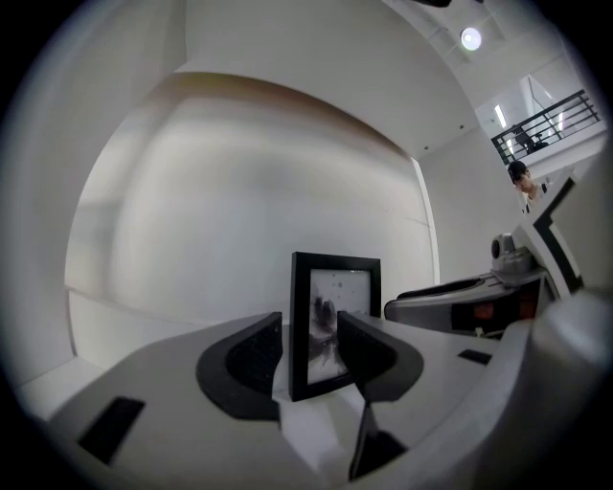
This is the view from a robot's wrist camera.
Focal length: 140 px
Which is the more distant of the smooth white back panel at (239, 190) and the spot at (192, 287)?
The smooth white back panel at (239, 190)
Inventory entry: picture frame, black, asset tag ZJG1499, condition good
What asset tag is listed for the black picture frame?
The asset tag listed is ZJG1499.
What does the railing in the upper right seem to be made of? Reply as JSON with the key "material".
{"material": "metal"}
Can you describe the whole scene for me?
A fisheye view shows a gripper with two black-padded jaws around a black picture frame, in front of a plain white panel. On the right there is some grey and black equipment, with a dark-haired person further back. Above them is a dark railing on an upper level, and a round ceiling light is on.
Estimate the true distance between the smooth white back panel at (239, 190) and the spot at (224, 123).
16.1 cm
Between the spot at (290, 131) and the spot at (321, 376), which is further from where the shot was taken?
The spot at (290, 131)
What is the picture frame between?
The gripper's two jaws
